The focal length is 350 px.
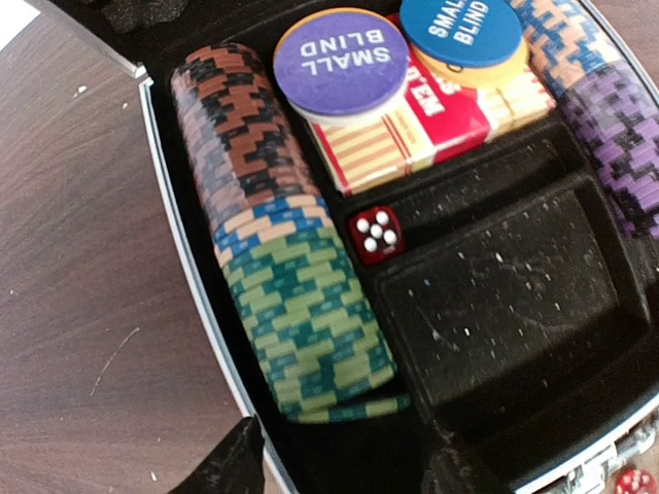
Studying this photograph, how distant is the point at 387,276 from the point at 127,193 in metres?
0.134

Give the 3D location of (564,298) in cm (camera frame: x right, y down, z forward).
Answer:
(9.0, 1.7, 11.7)

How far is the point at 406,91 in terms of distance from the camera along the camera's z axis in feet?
0.371

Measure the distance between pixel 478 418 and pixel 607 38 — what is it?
0.159 meters

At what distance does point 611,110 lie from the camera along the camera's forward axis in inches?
3.56

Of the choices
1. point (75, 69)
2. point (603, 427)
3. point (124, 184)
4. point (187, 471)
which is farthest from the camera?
point (75, 69)

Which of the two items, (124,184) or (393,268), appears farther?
(124,184)

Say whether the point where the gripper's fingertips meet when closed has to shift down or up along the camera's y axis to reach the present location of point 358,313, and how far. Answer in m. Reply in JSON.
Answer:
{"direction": "up", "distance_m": 0.037}

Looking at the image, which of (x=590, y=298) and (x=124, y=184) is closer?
(x=590, y=298)

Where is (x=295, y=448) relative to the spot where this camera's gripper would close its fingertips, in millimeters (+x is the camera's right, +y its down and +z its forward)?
(-16, 11, 10)

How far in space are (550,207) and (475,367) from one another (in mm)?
71

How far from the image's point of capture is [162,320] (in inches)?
5.57

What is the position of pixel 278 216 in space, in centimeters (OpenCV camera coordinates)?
(-1.7, -1.1, 9.5)

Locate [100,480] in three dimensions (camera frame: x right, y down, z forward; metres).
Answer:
(-0.135, 0.126, 0.136)

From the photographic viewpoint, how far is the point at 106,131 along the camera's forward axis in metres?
0.160

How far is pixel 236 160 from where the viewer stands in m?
0.098

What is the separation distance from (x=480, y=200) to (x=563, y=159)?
4.4cm

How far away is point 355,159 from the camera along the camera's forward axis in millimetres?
113

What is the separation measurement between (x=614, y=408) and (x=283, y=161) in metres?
0.138

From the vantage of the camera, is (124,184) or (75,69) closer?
(124,184)

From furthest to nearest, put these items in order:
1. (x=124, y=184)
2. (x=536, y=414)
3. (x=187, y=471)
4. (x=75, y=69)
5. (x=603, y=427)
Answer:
(x=75, y=69)
(x=124, y=184)
(x=187, y=471)
(x=536, y=414)
(x=603, y=427)

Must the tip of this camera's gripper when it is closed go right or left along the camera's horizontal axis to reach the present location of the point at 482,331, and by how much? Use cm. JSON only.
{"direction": "right", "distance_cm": 5.3}

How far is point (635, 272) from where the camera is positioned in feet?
0.335

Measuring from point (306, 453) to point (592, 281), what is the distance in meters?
0.130

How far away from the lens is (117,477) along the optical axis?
0.135 metres

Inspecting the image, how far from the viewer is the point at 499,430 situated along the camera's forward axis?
10.5 cm

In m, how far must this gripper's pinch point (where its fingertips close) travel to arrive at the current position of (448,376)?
0.049
